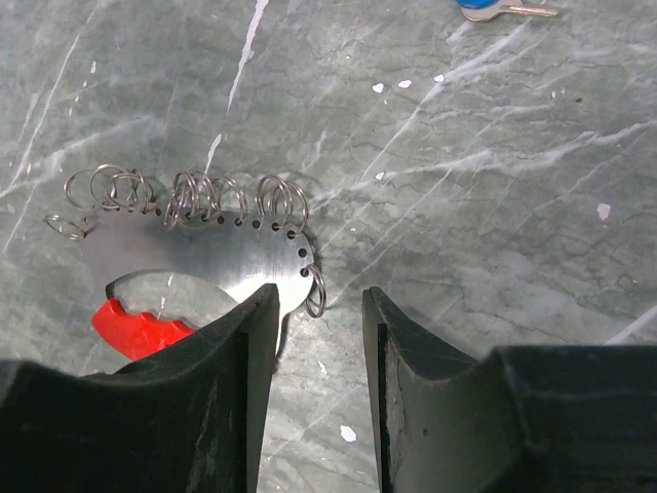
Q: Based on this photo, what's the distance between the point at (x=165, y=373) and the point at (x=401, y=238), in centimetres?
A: 11 centimetres
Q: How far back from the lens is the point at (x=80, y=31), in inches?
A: 9 inches
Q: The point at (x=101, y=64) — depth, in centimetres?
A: 23 centimetres
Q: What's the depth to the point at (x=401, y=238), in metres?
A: 0.16 metres
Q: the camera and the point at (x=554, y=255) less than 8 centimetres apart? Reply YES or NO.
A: NO
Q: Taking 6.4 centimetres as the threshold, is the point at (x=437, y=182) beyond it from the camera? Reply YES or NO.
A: YES
